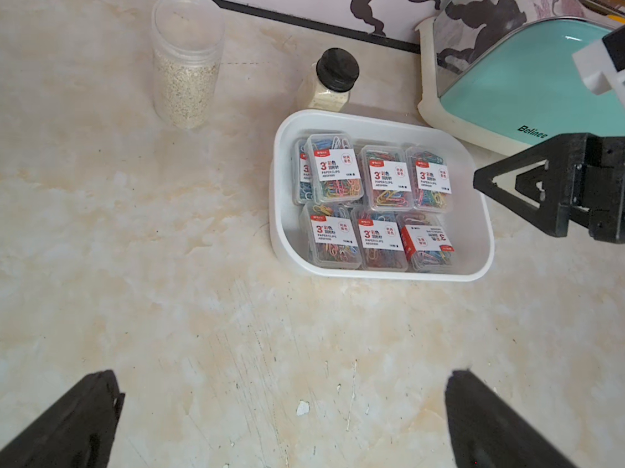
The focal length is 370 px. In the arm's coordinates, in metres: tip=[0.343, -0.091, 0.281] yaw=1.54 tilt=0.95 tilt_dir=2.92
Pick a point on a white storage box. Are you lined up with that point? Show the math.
White storage box: at (467, 224)
Spot straight below the gripper: (193, 385)
Offset right in the picture ≈ 0.288 m
Offset up in the picture ≈ 0.153 m
Picture right, in the arm's axes = (cos(yaw), sin(yaw)) = (cos(1.54), sin(1.54)) = (0.031, 1.000)
Picture up, in the arm's axes = (-sin(yaw), cos(yaw)) = (-1.000, 0.031)
Move = offset right × picture right + offset up × picture up = 0.288 × (0.031, 1.000) + 0.153 × (-1.000, 0.031) = (-0.144, 0.293) m
Goal = tip + move = (0.343, -0.091) + (-0.144, 0.293) = (0.199, 0.202) m
Length of the move = √((-0.144)² + 0.293²) = 0.326 m
Lined up (within 0.02 m)? 0.326 ≥ 0.02, so no
